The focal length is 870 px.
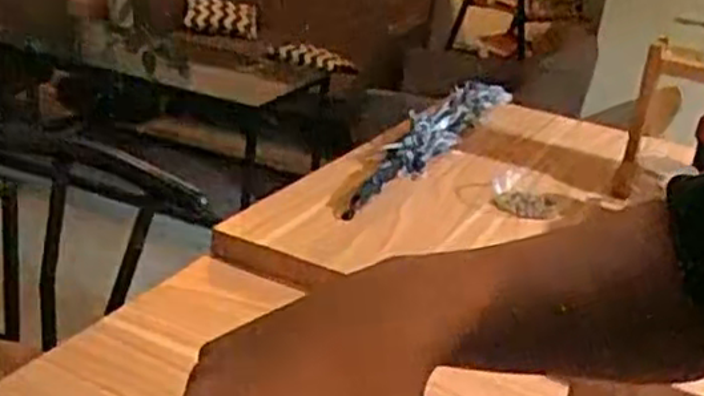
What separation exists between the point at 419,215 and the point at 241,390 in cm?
69.1

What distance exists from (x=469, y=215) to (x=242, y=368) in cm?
71.1

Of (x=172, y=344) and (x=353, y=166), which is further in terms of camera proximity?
(x=353, y=166)

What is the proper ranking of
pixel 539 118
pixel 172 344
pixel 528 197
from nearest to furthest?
pixel 172 344, pixel 528 197, pixel 539 118

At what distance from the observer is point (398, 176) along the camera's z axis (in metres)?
1.114

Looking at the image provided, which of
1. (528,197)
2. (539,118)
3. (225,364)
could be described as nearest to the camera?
(225,364)

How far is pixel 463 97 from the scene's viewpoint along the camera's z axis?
4.482 feet

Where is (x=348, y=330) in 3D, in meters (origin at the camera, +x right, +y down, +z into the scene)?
(-0.002, 0.056, 0.369)

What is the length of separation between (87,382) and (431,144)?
2.054 ft

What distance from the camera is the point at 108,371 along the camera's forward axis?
0.725 meters

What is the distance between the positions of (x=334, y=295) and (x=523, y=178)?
810 millimetres

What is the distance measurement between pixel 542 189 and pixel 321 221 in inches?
12.97

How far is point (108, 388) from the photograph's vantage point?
704 millimetres

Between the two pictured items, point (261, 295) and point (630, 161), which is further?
point (630, 161)

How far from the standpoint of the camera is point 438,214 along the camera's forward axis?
3.388 feet

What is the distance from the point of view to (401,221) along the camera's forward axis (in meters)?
1.013

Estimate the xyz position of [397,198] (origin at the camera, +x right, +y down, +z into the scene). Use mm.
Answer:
(55, 1, 1062)

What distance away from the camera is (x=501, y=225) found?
103.8 cm

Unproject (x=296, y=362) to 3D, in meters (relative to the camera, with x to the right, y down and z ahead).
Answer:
(-0.023, 0.068, 0.361)

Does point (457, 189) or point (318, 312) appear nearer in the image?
point (318, 312)

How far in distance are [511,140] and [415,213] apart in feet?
1.201

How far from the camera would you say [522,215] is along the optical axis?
1065mm

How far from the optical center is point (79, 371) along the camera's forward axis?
0.716 m
